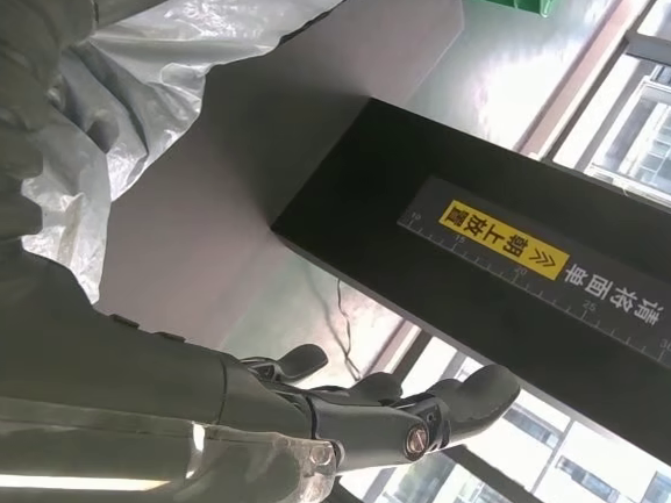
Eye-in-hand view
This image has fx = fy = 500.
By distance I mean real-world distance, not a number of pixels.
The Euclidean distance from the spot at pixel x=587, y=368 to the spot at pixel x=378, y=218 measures 5.3 inches.
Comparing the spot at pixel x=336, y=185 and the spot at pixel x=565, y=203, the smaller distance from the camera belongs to the spot at pixel x=565, y=203.
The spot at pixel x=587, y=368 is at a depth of 8.4 inches.
